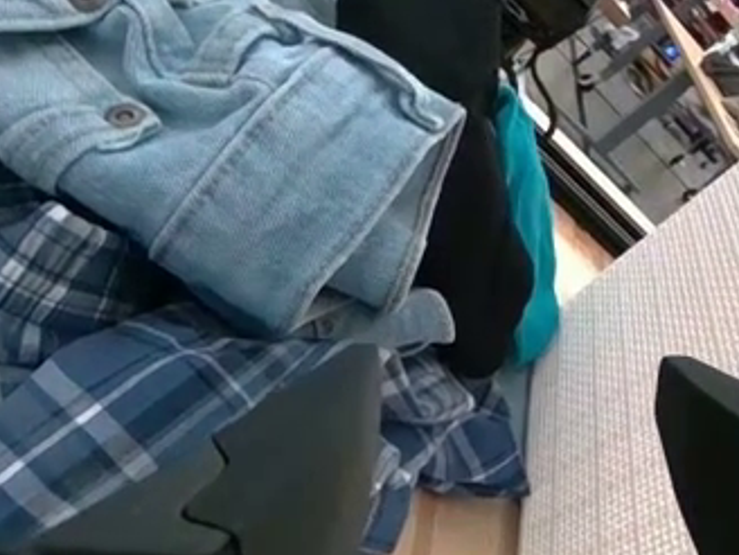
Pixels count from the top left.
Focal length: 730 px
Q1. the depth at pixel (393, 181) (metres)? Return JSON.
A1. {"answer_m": 0.175}

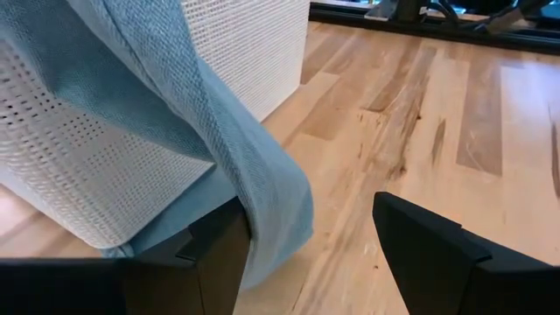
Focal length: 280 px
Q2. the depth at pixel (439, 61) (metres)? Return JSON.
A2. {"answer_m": 0.497}

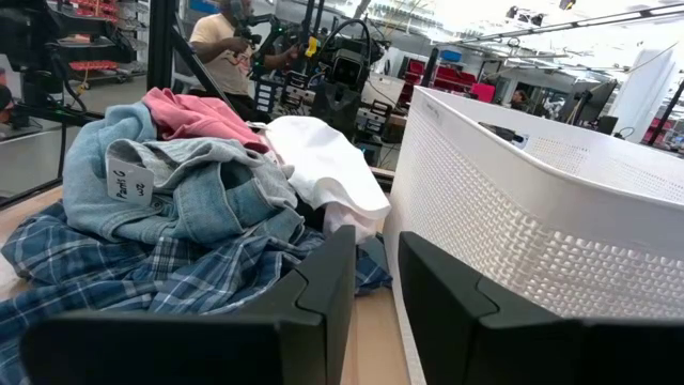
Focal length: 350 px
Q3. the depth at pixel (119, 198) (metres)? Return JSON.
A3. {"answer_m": 0.297}

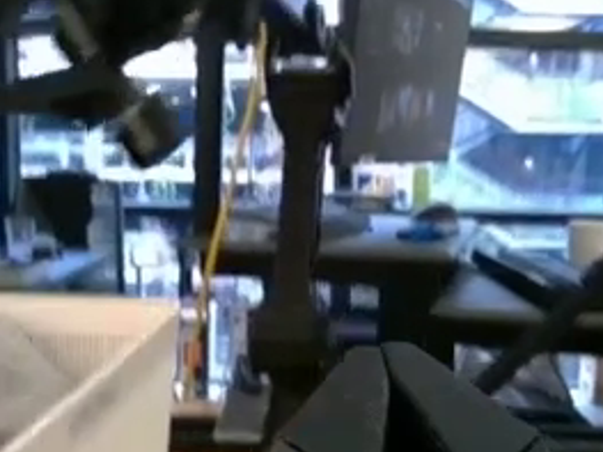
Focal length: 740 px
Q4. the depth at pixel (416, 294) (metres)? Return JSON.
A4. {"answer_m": 1.101}

